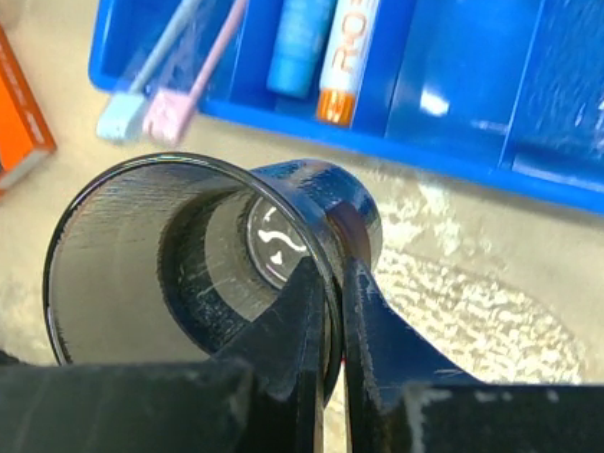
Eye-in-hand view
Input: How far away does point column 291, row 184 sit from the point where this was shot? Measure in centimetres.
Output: Approximately 15.8 cm.
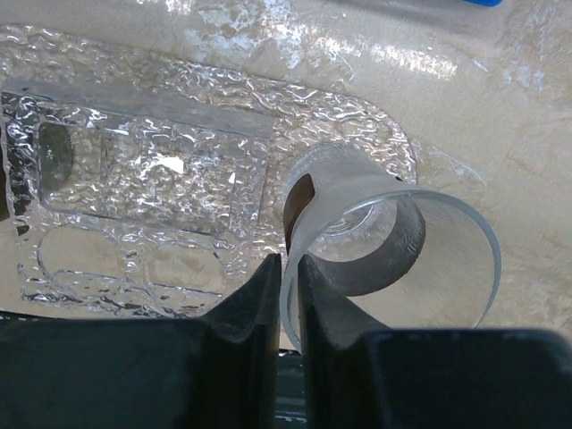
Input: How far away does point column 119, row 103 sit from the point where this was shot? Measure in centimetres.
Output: Approximately 13.8 cm.
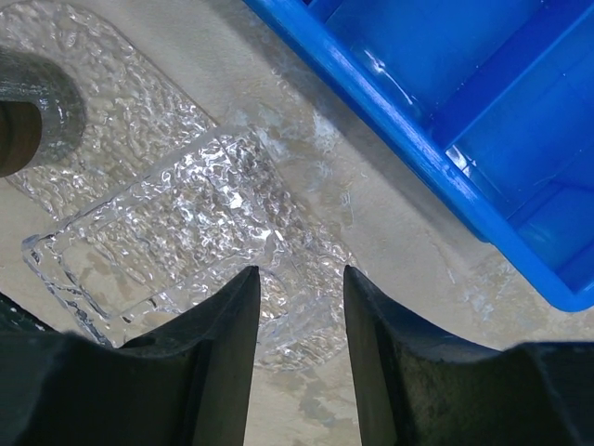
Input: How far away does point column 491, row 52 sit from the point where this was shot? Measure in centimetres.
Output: Approximately 20.1 cm.
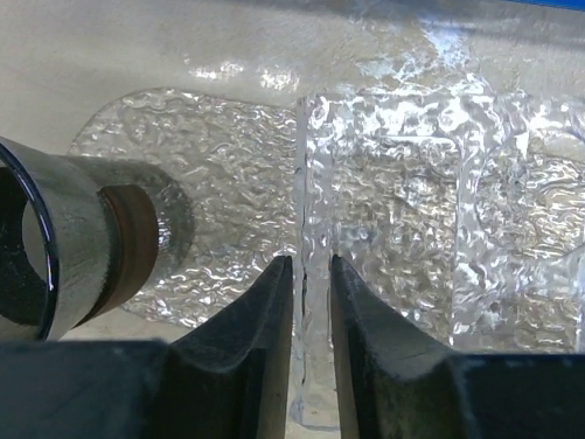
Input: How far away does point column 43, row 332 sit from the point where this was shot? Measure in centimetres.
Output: Approximately 12.3 cm.
